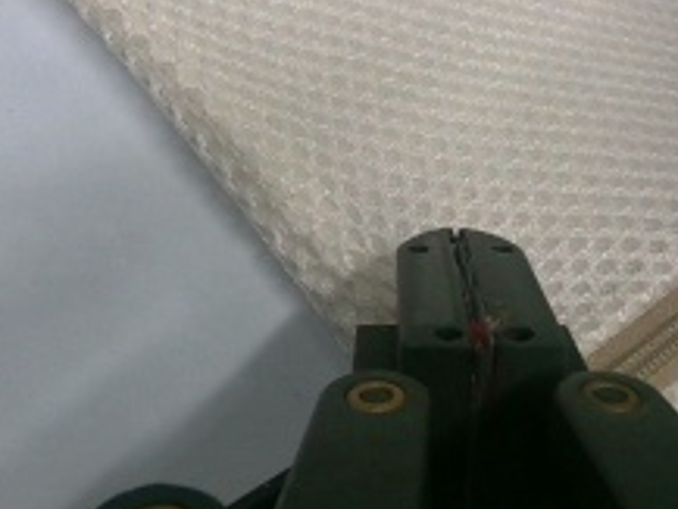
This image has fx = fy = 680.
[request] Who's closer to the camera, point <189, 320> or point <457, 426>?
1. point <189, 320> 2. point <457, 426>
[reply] 2.
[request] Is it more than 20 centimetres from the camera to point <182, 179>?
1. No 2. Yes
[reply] 1.
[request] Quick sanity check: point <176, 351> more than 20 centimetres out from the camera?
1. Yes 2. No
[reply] 2.
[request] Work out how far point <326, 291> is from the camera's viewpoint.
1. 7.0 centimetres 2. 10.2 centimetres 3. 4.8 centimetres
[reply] 2.
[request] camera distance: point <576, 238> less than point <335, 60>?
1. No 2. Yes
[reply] 2.
